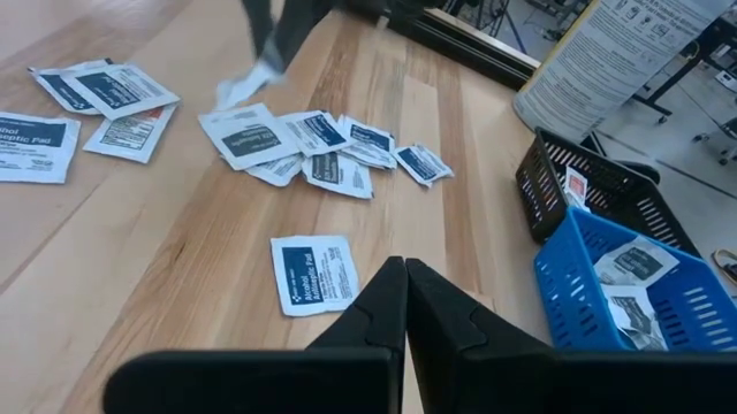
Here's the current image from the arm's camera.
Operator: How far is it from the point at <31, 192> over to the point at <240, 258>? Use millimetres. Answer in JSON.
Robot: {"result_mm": 106}
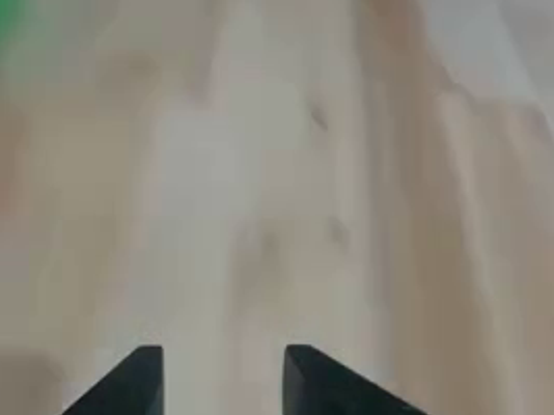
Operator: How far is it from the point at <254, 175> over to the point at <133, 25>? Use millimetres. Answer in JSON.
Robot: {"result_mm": 138}
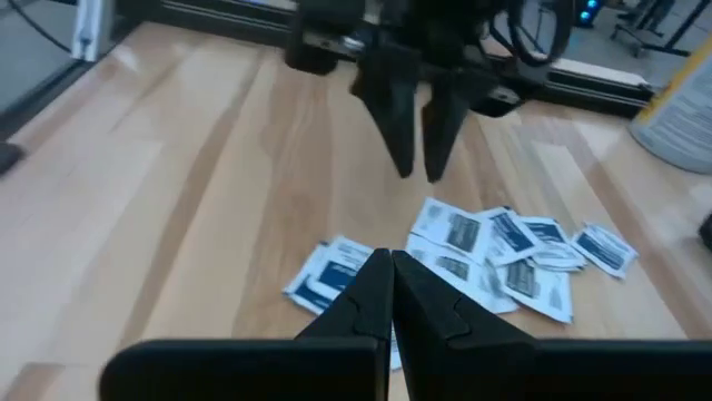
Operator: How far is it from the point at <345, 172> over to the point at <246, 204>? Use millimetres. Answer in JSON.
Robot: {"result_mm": 87}
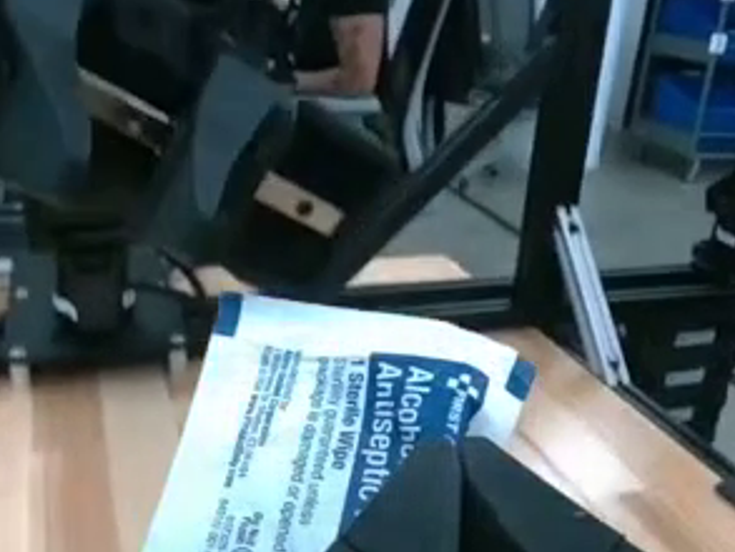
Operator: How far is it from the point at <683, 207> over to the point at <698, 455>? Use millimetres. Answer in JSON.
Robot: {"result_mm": 3686}
